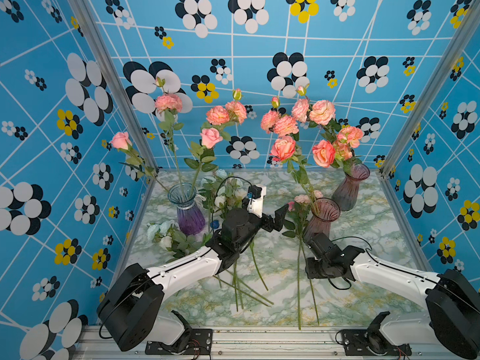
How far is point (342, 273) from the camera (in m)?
0.621
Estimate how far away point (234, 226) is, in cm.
59.0
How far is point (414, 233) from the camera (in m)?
1.046
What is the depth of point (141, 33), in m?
0.801
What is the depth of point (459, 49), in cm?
79.7
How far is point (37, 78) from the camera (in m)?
0.605
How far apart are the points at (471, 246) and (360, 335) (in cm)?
45.5
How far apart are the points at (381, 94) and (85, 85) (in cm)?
105.7
